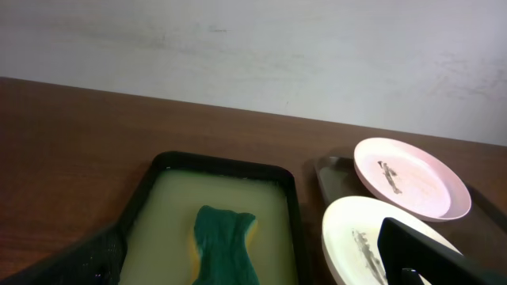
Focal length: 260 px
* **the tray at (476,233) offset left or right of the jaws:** Right by 0.325 meters.
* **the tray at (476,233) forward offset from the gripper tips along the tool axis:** 0.207 meters.
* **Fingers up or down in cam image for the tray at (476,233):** Down.
